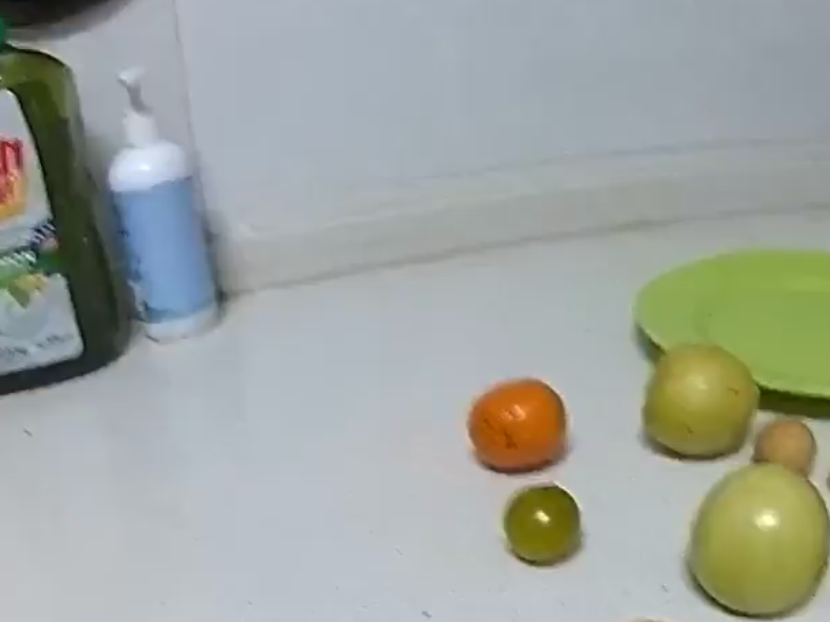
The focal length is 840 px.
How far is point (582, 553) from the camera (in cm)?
31.0
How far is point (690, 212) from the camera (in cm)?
70.0
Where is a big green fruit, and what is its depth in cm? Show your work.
Position in the image: (759, 550)
Edges: (748, 614), (773, 464)
Size in pixels = sqrt((773 - 748)^2 + (614 - 464)^2) = 152 px
Real size: about 4.9 cm
Depth = focal length * real size / size in pixels = 840 * 4.9 / 152 = 27.1 cm
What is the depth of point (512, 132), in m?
0.65
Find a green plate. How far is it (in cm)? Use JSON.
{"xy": [811, 322], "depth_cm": 47.5}
